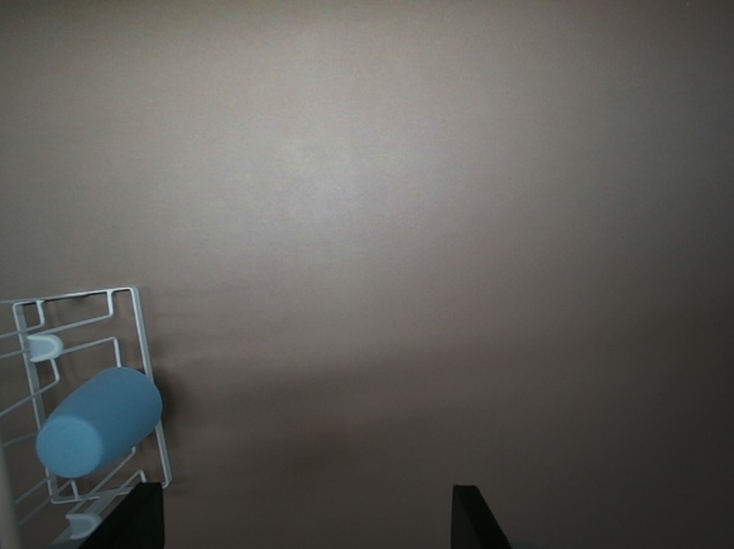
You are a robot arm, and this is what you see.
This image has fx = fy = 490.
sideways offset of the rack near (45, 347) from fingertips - 22.2 centimetres left
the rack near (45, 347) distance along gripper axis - 22.0 centimetres
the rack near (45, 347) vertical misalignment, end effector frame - 1.2 centimetres up
